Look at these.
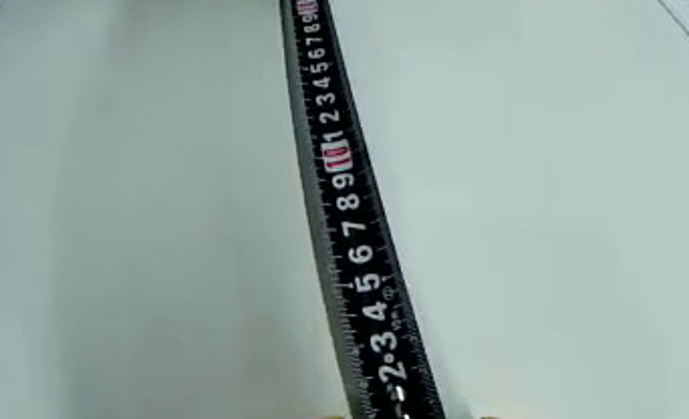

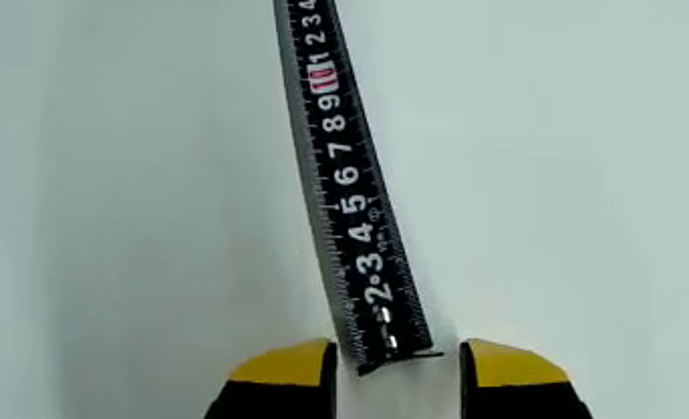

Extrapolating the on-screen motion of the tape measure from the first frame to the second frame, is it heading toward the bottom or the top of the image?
the top
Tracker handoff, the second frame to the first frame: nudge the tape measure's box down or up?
down
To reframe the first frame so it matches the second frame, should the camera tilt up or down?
down
